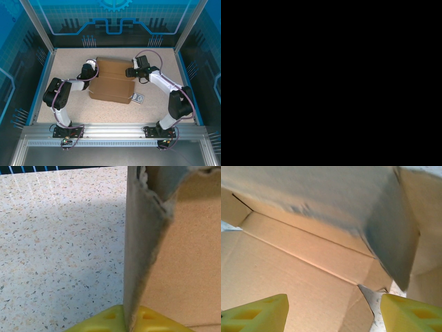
(1) Is the plain brown cardboard box at (219,250) sitting left or right of the fingertips?
Solution: Compared with the jaws, the plain brown cardboard box at (219,250) is off to the right.
(2) How far ahead of the fingertips is the plain brown cardboard box at (219,250), measured along the gripper's pointing direction?
Solution: Along where the gripper points, the separation between its tips and the plain brown cardboard box at (219,250) is 1.4 inches.
